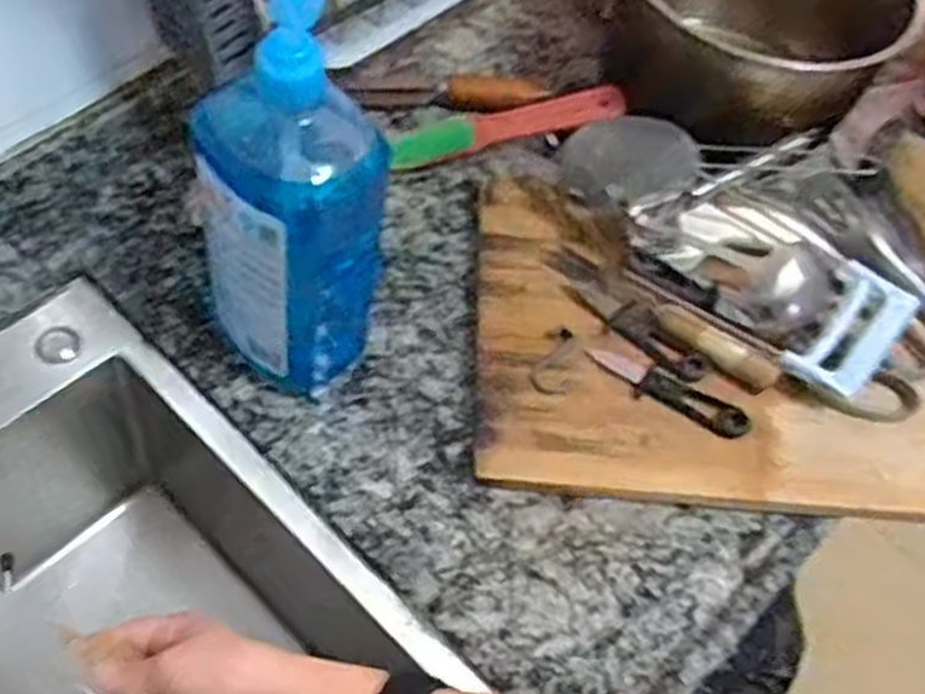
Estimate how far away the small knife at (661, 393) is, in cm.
63.2
